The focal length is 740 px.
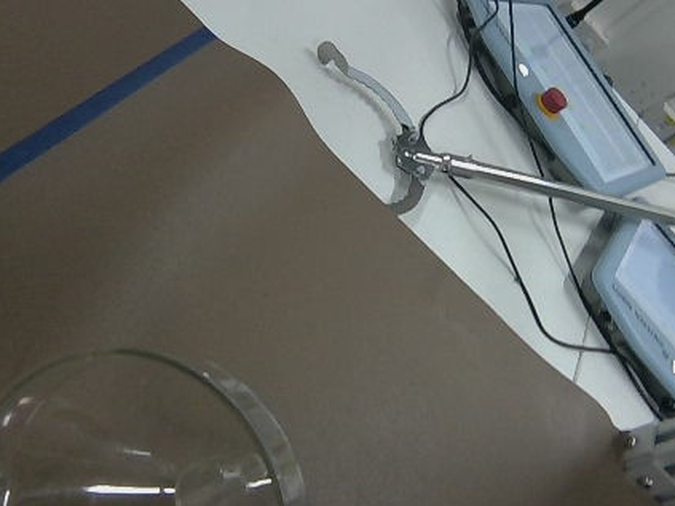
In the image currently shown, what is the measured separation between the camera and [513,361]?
17.85 inches

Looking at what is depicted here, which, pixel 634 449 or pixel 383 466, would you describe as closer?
pixel 383 466

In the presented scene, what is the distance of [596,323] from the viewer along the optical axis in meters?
0.734

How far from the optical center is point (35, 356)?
0.953ft

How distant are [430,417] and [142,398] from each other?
0.158 metres

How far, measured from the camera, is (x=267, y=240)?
15.18 inches

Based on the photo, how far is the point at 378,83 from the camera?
0.695 meters

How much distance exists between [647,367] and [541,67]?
0.372 meters

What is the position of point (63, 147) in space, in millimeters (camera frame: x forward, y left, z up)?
(340, 123, 48)

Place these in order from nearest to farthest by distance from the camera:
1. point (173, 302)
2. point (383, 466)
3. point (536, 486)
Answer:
1. point (173, 302)
2. point (383, 466)
3. point (536, 486)

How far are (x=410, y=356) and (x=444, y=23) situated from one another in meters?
0.548

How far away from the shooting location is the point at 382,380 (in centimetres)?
38.8

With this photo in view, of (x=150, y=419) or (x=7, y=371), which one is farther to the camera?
(x=150, y=419)

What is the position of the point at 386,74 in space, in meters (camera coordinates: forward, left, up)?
(0.724, -0.049, 0.176)

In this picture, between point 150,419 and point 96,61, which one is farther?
point 96,61

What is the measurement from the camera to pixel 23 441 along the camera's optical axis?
274 mm

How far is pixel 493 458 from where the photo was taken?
408 mm

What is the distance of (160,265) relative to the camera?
341mm

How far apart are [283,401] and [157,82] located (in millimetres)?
178

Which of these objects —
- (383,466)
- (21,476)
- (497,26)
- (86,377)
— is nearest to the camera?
(21,476)

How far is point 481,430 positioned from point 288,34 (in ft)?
1.325

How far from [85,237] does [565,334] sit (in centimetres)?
50.1

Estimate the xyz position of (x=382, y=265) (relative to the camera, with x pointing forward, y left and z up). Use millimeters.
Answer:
(427, -26, -7)
